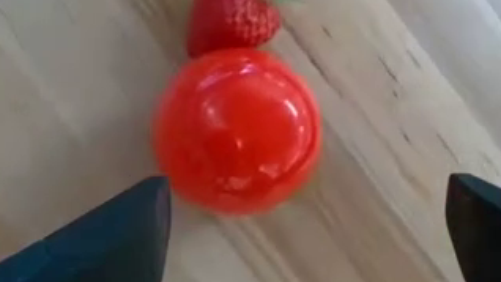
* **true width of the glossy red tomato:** 5 cm.
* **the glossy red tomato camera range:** 15 cm.
